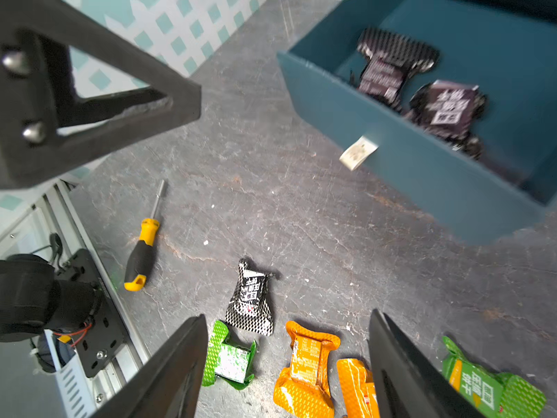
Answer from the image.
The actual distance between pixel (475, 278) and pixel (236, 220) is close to 326 mm.
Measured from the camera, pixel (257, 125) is 445 mm away.
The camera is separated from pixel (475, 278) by 272 mm.
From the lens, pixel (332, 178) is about 366 mm away.
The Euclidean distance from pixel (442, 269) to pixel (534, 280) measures 89 mm.
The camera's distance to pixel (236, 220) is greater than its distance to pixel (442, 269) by 101 mm.
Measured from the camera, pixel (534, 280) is 256 mm away.
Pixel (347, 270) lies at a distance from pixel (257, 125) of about 293 mm.
